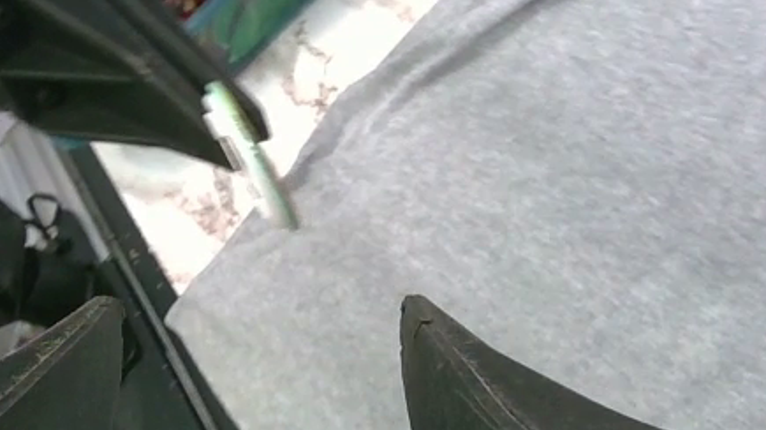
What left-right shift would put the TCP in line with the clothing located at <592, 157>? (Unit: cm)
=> right by 17.4cm
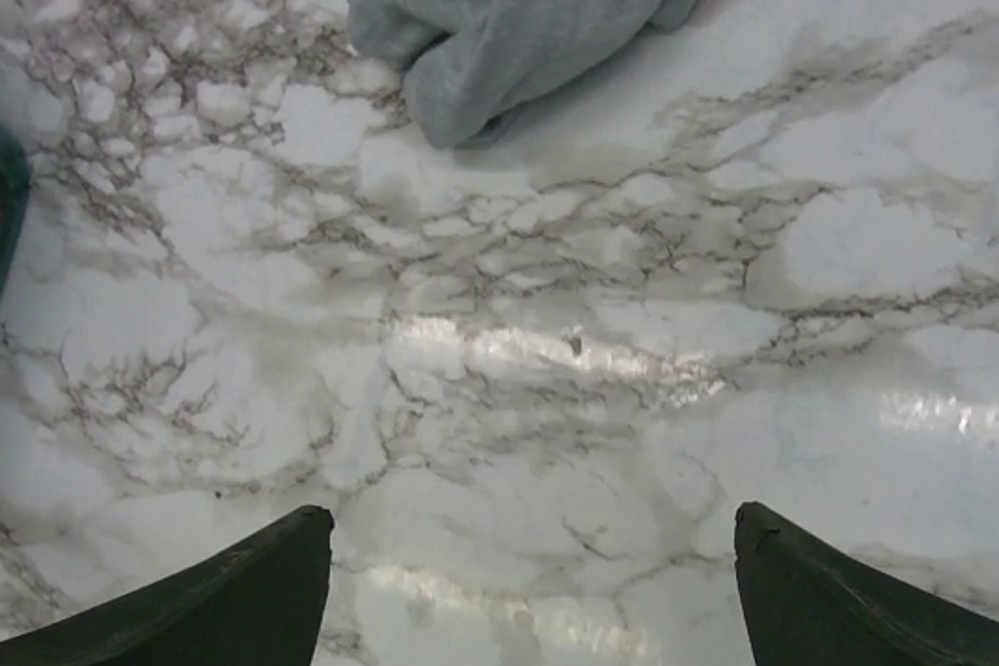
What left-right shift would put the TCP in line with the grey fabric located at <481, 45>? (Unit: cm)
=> left by 2.1cm
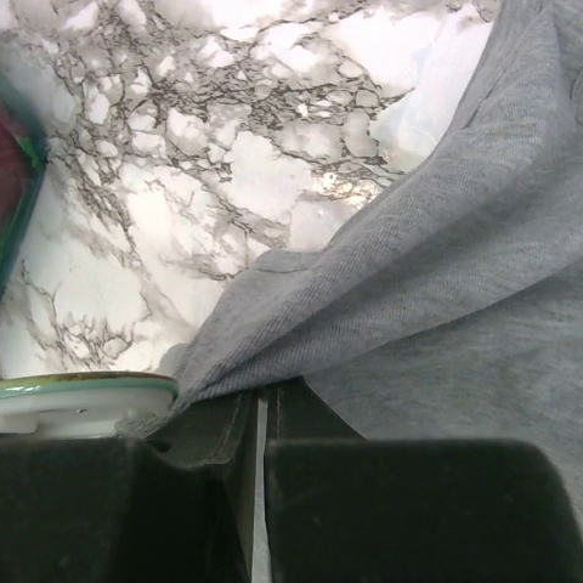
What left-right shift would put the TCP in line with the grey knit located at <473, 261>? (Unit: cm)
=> right by 6.6cm
